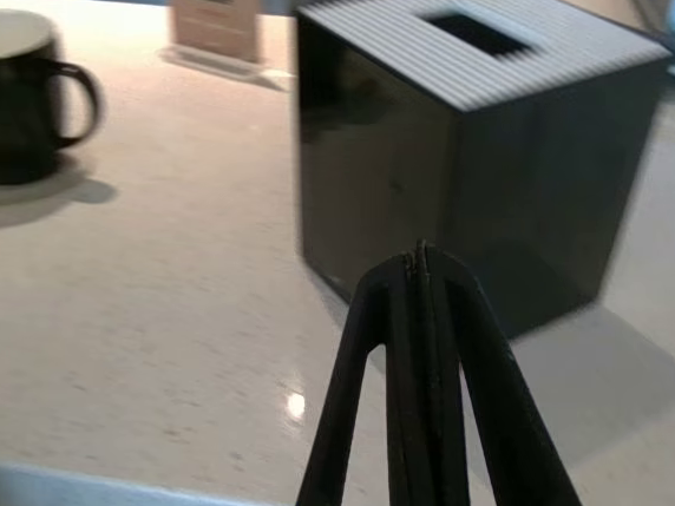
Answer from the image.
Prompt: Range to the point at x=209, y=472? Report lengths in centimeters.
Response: Approximately 33.3 centimeters.

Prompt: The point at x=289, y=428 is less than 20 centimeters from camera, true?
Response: Nope.

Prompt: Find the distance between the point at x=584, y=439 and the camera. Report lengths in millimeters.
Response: Approximately 347 millimeters.

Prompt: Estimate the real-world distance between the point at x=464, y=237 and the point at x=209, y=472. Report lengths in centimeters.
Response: Approximately 15.1 centimeters.

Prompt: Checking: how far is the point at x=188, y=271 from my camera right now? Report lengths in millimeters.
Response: Approximately 447 millimeters.

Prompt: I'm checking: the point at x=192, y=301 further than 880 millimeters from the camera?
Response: Nope.

